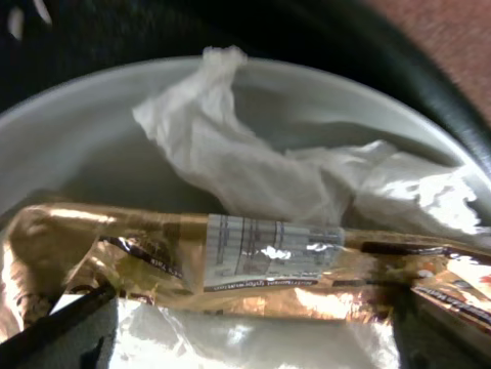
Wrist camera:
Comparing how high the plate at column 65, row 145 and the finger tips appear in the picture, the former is higher.
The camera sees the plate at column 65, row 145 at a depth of 9 centimetres.
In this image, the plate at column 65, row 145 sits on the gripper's left.
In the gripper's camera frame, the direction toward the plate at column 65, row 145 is up.
